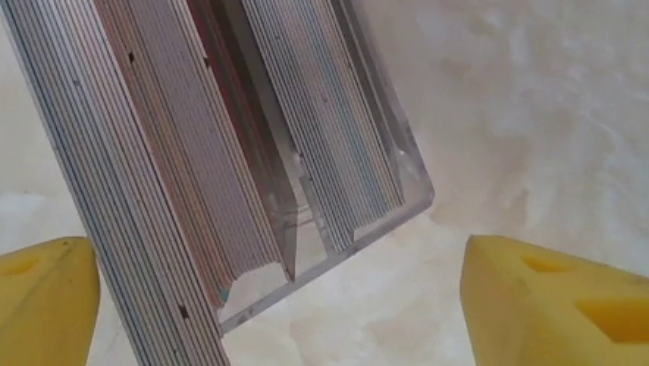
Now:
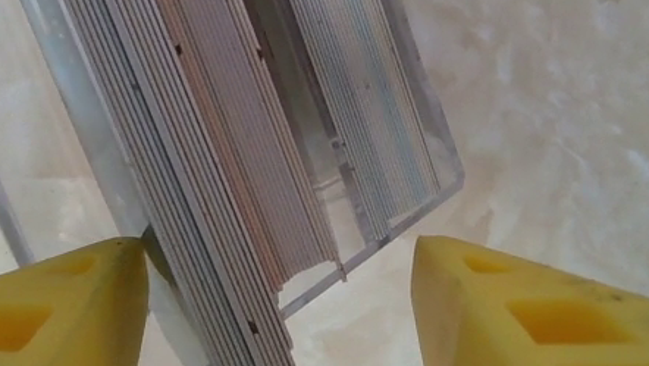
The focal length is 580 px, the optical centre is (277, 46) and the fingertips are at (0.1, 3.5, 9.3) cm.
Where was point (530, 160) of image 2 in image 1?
[559, 136]
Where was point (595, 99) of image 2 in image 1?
[617, 69]
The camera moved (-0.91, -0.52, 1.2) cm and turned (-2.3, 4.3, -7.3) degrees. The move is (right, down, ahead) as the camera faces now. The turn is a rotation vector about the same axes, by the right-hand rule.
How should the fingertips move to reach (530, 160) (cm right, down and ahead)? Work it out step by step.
Match in image 1: (559, 136)
Lens distortion: small
With the camera's turn undone = (559, 136) rotated by (2.3, -4.3, 7.3) degrees = (494, 141)
Shift in x = 494 - 530 = -36 px
Pixels from centre = 494 - 277 = 217 px
Depth = (focal length * move right - pixels from centre * move ahead) / shift = (580 * (-0.91) - 217 * 1.2) / (-36) = (-527.8 - 260.4) / (-36) = -788.2 / (-36) = 21.9 cm
Right of the camera = (x - centre x) * depth / focal length = (530 - 277) * 21.9 / 580 = 9.6 cm
Down from the camera = (y - centre y) * depth / focal length = (160 - 46) * 21.9 / 580 = 4.3 cm
From the fingertips = (right, down, depth) - fingertips = (9.6, 4.3, 21.9) - (0.1, 3.5, 9.3) = (9.5, 0.8, 12.6) cm
Would closing now pinch that exact spot? no
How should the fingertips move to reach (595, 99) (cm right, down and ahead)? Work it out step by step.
Match in image 1: (617, 69)
Lens distortion: small
With the camera's turn undone = (617, 69) rotated by (2.3, -4.3, 7.3) degrees = (556, 84)
Shift in x = 556 - 595 = -39 px
Pixels from centre = 556 - 277 = 279 px
Depth = (focal length * move right - pixels from centre * move ahead) / shift = (580 * (-0.91) - 279 * 1.2) / (-39) = (-527.8 - 334.8) / (-39) = -862.6 / (-39) = 22.1 cm
Right of the camera = (x - centre x) * depth / focal length = (595 - 277) * 22.1 / 580 = 12.1 cm
Down from the camera = (y - centre y) * depth / focal length = (99 - 46) * 22.1 / 580 = 2.0 cm
From the fingertips = (right, down, depth) - fingertips = (12.1, 2.0, 22.1) - (0.1, 3.5, 9.3) = (12.0, -1.5, 12.8) cm
Would closing now pinch that exact spot? no
